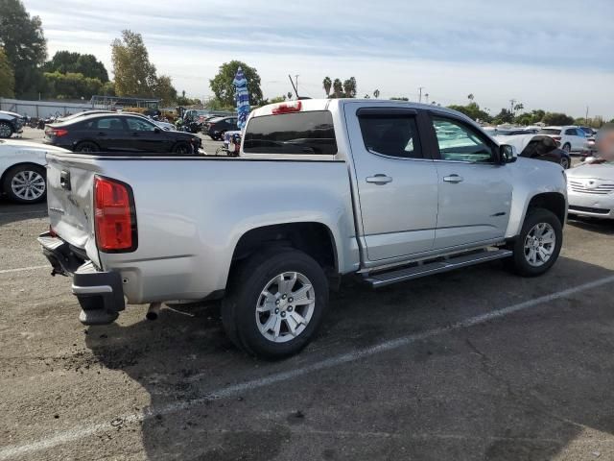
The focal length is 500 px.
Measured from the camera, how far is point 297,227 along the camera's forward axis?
3820 millimetres

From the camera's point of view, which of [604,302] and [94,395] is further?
[604,302]

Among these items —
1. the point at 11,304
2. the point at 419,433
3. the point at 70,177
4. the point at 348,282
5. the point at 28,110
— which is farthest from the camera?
the point at 28,110

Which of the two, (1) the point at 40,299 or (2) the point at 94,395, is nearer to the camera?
(2) the point at 94,395

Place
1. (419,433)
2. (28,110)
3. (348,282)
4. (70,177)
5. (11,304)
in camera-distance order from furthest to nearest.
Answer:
(28,110) → (348,282) → (11,304) → (70,177) → (419,433)

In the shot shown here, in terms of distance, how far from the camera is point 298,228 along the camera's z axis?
12.7ft

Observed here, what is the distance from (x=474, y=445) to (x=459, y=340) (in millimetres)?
1400

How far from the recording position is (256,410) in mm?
3100

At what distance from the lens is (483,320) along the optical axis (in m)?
4.55

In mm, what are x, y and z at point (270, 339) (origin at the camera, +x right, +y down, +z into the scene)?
(-271, 799, 3635)

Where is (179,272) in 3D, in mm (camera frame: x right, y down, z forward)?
(-823, 270, 3207)

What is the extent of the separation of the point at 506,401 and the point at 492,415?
0.69ft

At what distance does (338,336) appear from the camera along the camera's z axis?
4172 millimetres

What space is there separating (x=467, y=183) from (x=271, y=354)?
2.59 m

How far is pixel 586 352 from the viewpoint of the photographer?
13.0 ft

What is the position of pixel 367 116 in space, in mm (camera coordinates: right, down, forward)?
(527, -984, 4285)

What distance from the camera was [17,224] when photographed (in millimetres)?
7832

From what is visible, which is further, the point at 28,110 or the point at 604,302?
the point at 28,110

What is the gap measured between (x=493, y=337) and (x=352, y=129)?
2.12m

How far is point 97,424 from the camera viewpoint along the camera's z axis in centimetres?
293

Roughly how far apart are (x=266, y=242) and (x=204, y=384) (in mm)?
1105

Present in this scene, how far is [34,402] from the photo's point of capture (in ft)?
10.2

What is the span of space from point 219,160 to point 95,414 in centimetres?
175
